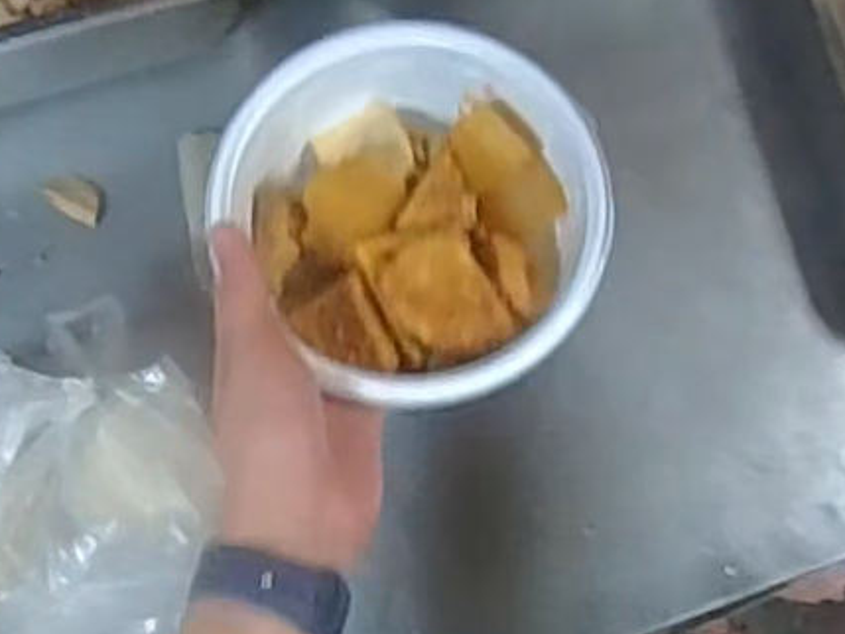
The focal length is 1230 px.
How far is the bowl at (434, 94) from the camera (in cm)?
54.4
